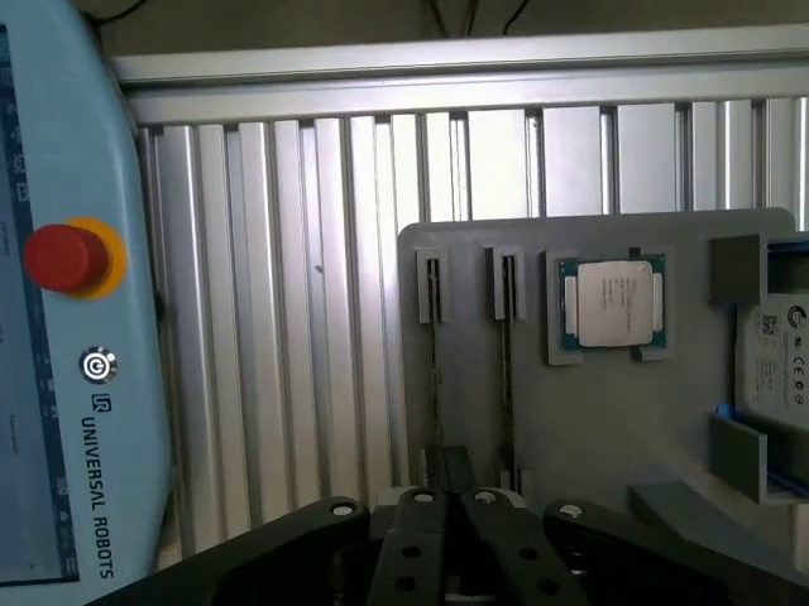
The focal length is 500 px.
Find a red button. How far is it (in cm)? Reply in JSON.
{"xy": [66, 259], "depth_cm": 20.6}
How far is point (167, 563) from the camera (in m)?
0.277
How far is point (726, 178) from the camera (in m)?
0.264
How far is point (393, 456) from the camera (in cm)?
27.5
